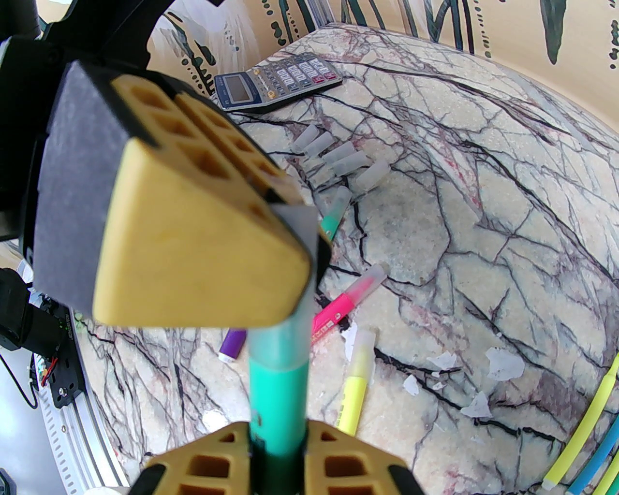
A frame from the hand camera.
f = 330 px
How far is the point at x=389, y=246 from me, looking through this camera, in centimetres? Around 26.5 centimeters.
The point at x=526, y=295 or the point at x=191, y=69, farther from camera? The point at x=191, y=69.
How far away does the point at x=352, y=206 sit from the point where this was shot, in centimetres? Around 30.1 centimeters.
Report the point-to-point distance between the point at x=191, y=69 and the point at x=361, y=421. I need it in centimetres. Around 63.7 centimeters.
From the camera's point of view, is the point at x=453, y=385 more than 14 centimeters away? Yes.
